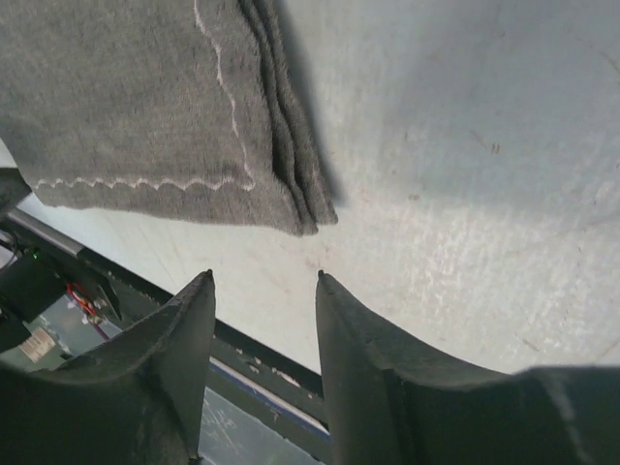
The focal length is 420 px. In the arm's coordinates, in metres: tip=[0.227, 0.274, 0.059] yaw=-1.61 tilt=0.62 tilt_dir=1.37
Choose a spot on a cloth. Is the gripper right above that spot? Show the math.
Cloth: pixel (133, 96)
Going straight down, the gripper lands at: (313, 225)
Offset right in the image ≈ -0.102 m
Offset up in the image ≈ 0.024 m
Image right, in the arm's axes = (cos(yaw), sin(yaw)) = (cos(-1.61), sin(-1.61)) = (-0.039, -0.999)
Image up, in the arm's axes = (-sin(yaw), cos(yaw)) = (0.999, -0.039)
Move = offset right · image right + offset up · image up = -0.102 · (-0.039, -0.999) + 0.024 · (0.999, -0.039) = (0.028, 0.101) m
New position = tip + move = (0.227, 0.274) + (0.028, 0.101) = (0.255, 0.375) m
Length of the move = √(0.028² + 0.101²) = 0.105 m
Lined up (within 0.02 m)? 0.105 ≥ 0.02, so no
